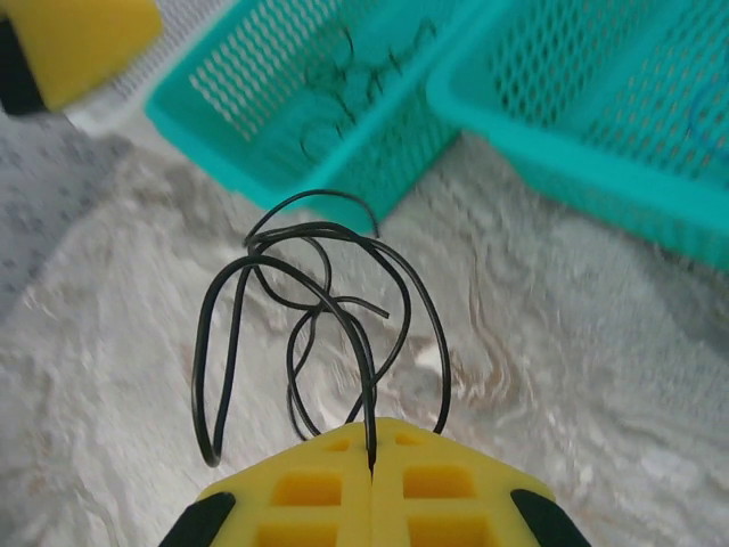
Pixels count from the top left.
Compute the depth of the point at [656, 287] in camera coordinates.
The point at [656, 287] sits about 24.8 centimeters away.

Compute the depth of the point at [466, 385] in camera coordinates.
The point at [466, 385] sits about 26.9 centimeters away.

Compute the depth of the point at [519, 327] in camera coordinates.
The point at [519, 327] sits about 27.1 centimeters away.

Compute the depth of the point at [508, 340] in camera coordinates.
The point at [508, 340] sits about 27.0 centimeters away.

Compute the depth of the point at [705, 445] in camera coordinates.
The point at [705, 445] sits about 20.9 centimeters away.

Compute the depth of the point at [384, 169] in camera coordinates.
The point at [384, 169] sits about 30.5 centimeters away.

